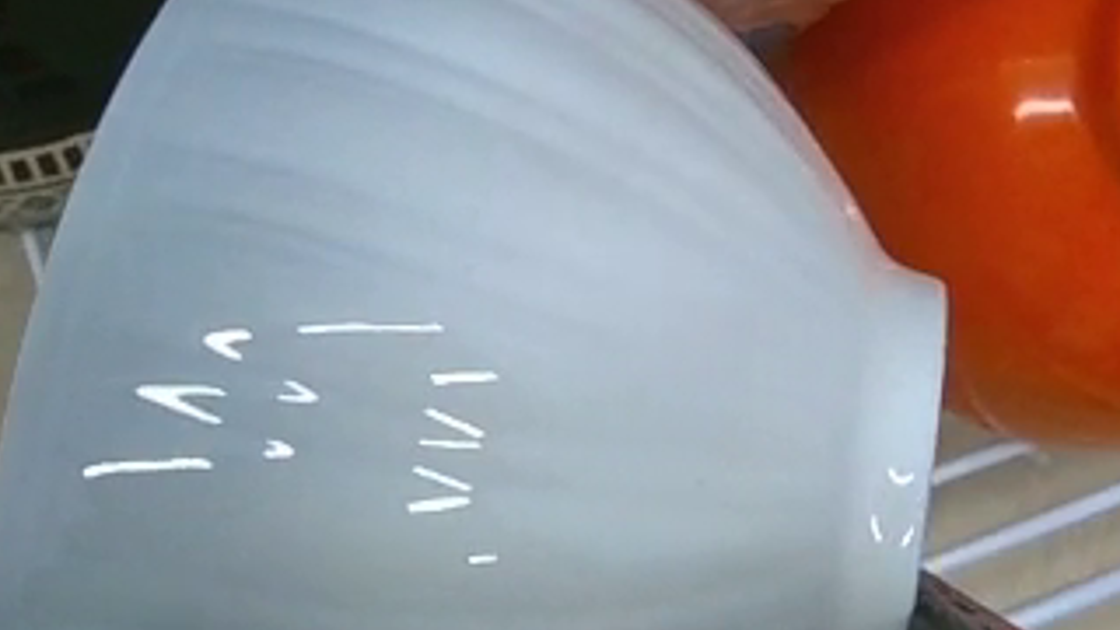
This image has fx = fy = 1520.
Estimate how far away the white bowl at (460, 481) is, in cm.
11.3
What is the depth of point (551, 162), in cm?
11.3
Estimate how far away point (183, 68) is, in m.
0.11
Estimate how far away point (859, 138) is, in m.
0.22
